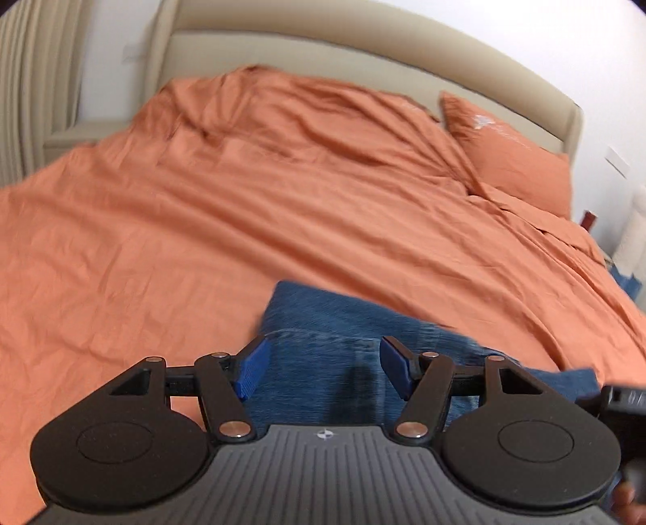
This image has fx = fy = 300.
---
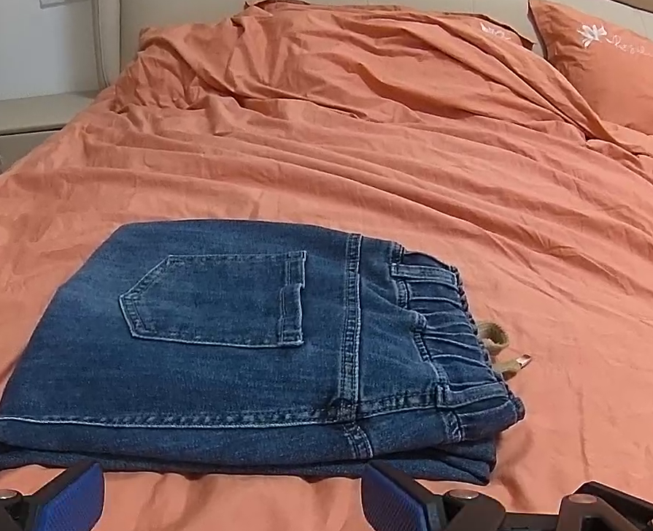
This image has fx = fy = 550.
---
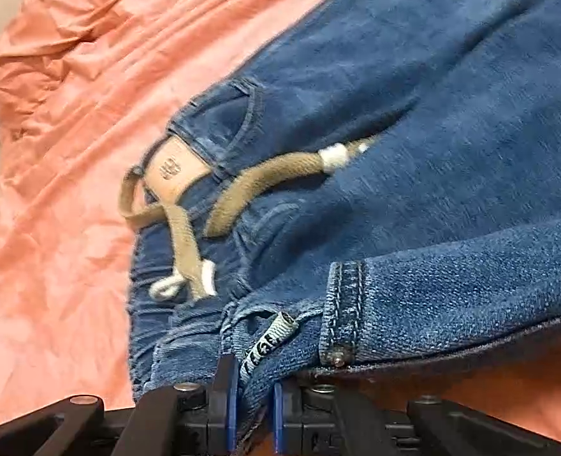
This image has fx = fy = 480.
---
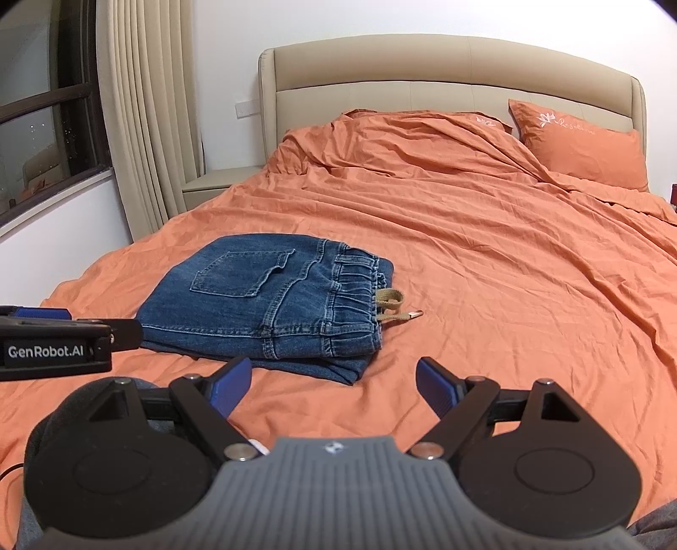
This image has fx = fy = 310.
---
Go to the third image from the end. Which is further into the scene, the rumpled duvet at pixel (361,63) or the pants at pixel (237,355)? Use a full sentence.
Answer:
Ranking the rumpled duvet at pixel (361,63) and the pants at pixel (237,355) by depth, the farther comes out as the rumpled duvet.
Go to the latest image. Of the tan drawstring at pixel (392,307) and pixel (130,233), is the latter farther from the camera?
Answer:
yes
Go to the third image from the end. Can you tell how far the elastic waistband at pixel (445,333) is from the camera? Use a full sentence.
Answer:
Seen from the camera, the elastic waistband at pixel (445,333) lies at a depth of 0.381 m.
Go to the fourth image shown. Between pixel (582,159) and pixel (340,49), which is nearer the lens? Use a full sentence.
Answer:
Between pixel (340,49) and pixel (582,159), the lens is nearest to pixel (582,159).
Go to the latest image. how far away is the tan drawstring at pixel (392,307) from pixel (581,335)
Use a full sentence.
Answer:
The distance from pixel (581,335) to the tan drawstring at pixel (392,307) is 0.261 m.
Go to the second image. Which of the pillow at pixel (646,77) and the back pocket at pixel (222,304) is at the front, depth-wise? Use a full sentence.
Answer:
The pillow at pixel (646,77) and the back pocket at pixel (222,304) differ in depth, and the closer of them is the back pocket.
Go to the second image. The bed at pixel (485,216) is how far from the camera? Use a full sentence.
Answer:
Measured from the camera, the bed at pixel (485,216) is 0.612 m away.
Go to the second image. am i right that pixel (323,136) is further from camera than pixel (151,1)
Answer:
no
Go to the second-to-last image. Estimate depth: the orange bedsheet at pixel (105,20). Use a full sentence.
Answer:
The orange bedsheet at pixel (105,20) is at a depth of 0.746 m.
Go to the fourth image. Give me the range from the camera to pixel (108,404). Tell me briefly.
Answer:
The camera sees pixel (108,404) at a depth of 0.068 m.
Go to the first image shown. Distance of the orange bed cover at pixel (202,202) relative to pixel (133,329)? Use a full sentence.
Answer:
As the crow flies, pixel (133,329) to the orange bed cover at pixel (202,202) is 0.209 m.
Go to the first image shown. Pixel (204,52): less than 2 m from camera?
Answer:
yes
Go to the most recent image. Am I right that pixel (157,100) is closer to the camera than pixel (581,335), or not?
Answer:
no
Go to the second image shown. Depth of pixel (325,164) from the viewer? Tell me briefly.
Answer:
Pixel (325,164) has a depth from the camera of 0.680 m.
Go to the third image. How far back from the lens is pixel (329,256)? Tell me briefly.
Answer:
Pixel (329,256) lies at roughly 0.219 m from the camera.
